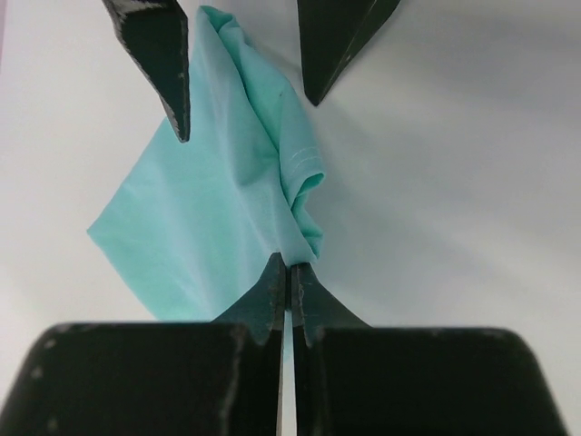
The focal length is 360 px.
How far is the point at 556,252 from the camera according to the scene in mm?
171

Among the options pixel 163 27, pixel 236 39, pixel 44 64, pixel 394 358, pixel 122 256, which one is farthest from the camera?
pixel 44 64

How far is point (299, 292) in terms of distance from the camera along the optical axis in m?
0.10

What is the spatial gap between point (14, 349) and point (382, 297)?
1.654 ft

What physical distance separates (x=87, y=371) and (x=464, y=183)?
191 millimetres

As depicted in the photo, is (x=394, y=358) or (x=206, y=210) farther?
(x=206, y=210)

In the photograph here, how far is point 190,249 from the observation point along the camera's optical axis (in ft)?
0.85

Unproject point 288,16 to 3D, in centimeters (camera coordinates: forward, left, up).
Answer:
(22.0, 0.3, 12.8)

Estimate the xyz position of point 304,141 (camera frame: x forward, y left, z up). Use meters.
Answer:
(0.184, -0.006, 0.041)

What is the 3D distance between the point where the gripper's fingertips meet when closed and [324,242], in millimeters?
82

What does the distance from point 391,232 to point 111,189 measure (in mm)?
259

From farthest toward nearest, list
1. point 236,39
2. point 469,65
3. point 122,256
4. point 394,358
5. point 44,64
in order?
1. point 44,64
2. point 122,256
3. point 236,39
4. point 469,65
5. point 394,358

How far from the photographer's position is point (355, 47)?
0.647 ft

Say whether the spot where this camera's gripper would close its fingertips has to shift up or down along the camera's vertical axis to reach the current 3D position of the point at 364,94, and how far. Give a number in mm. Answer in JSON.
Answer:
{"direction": "up", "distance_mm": 90}

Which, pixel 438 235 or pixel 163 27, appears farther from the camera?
pixel 438 235

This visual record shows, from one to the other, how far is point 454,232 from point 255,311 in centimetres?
14.3

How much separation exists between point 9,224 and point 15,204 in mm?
33

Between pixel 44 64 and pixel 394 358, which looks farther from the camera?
pixel 44 64

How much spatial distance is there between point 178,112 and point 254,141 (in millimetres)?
47

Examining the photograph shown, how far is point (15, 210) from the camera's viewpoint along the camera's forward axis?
1.368ft

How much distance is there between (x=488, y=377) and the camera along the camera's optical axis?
0.103ft

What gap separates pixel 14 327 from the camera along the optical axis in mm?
457

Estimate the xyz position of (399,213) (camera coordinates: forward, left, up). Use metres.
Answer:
(0.203, -0.061, 0.004)

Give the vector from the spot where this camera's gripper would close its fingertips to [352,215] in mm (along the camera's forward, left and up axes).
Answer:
(68, -38, 21)

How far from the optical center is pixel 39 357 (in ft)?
0.11

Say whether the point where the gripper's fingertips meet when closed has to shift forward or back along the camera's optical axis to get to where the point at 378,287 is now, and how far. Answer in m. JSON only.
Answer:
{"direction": "forward", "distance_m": 0.066}

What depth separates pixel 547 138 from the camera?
166mm
